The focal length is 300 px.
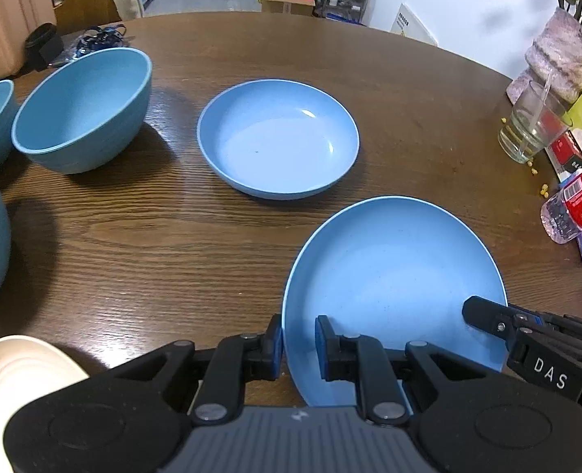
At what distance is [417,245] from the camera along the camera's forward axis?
0.181 metres

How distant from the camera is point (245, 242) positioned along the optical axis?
23.7 cm

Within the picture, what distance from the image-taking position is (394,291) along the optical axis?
7.00 inches

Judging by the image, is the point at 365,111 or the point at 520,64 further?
the point at 520,64

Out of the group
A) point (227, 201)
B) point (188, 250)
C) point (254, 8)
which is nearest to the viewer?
point (188, 250)

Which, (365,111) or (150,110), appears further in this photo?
(365,111)

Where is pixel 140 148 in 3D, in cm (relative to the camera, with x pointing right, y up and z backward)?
(-14.9, 8.8, -26.7)

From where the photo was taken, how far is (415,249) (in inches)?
7.14

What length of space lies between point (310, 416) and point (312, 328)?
0.102 meters

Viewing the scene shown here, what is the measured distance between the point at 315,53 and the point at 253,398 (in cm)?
42.3

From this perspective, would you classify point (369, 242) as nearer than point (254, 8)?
Yes

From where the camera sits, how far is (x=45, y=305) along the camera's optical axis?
0.189 m

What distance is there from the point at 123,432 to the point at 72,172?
25.7 cm

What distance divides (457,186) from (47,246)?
1.374ft

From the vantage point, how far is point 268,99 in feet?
0.946

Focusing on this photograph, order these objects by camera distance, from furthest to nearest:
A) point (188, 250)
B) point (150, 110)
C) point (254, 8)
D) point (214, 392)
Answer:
point (254, 8), point (150, 110), point (188, 250), point (214, 392)

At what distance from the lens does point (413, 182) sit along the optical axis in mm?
289

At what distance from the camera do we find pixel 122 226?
22.9 centimetres

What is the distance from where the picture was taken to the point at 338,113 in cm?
27.8

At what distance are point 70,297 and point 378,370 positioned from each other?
0.777 feet

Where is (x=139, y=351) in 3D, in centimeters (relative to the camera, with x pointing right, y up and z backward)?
(-11.0, -8.1, -18.9)

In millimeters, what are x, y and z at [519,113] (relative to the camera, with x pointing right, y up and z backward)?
(309, 174, -304)

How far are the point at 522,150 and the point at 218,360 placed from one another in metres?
0.459
